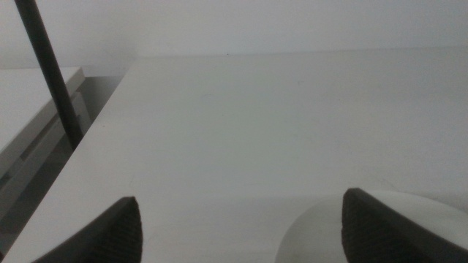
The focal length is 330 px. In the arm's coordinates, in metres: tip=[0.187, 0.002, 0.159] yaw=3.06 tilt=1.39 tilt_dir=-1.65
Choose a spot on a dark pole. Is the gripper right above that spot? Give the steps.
Dark pole: pixel (63, 105)
Spot straight below the gripper: below the picture
Gap right in the picture ≈ -0.217 m
Gap up in the picture ≈ 0.291 m
Picture right, in the arm's axes = (cos(yaw), sin(yaw)) = (cos(3.06), sin(3.06)) = (-0.997, 0.082)
Picture up, in the arm's axes = (-sin(yaw), cos(yaw)) = (-0.082, -0.997)
Move = gap right × picture right + gap up × picture up = -0.217 × (-0.997, 0.082) + 0.291 × (-0.082, -0.997) = (0.192, -0.308) m
Target = tip + move = (0.187, 0.002) + (0.192, -0.308) = (0.379, -0.306) m
Distance to move = √(0.192² + (-0.308)²) = 0.363 m
Lined up (within 0.02 m)? 0.363 ≥ 0.02, so no
